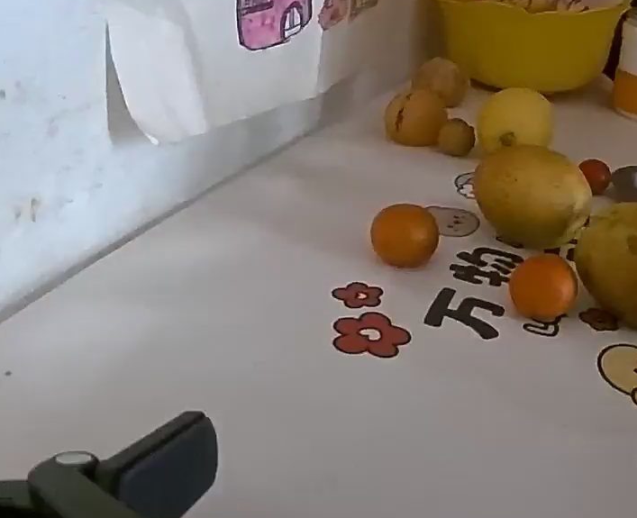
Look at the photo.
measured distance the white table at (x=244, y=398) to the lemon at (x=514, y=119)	28.9 cm
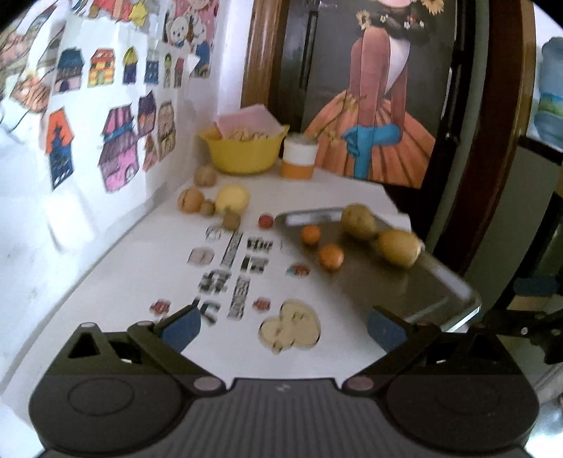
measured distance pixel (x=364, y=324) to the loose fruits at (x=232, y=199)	26.4 cm
